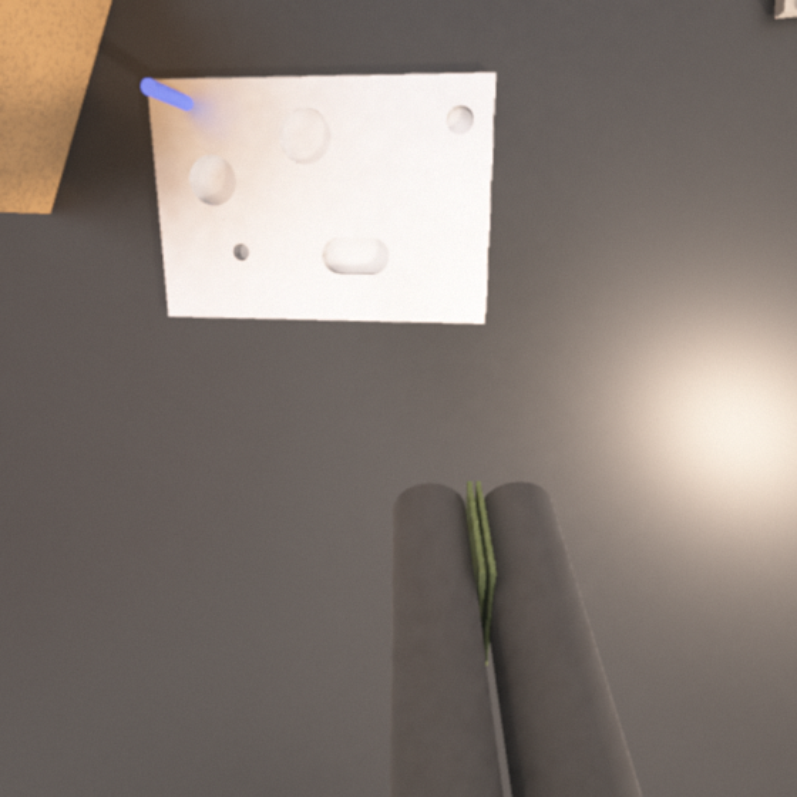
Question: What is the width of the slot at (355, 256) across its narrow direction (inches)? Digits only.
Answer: 0.5

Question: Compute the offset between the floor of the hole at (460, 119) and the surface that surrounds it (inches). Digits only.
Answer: 0.3

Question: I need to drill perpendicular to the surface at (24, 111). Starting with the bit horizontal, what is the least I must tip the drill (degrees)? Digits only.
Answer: 0

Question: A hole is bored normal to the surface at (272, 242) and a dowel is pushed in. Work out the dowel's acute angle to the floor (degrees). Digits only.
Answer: 90

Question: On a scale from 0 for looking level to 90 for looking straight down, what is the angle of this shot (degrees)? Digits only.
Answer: 73

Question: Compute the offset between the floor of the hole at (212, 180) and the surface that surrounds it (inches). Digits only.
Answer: 0.3

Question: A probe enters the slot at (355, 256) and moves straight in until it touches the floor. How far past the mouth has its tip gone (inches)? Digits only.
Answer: 0.3

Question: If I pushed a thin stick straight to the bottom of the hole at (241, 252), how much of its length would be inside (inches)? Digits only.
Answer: 0.3

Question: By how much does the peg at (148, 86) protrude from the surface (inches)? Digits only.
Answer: 1.0

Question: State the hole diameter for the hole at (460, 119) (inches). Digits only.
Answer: 0.4

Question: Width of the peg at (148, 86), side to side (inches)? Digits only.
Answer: 0.2

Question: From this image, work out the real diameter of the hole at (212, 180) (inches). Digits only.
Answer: 0.7

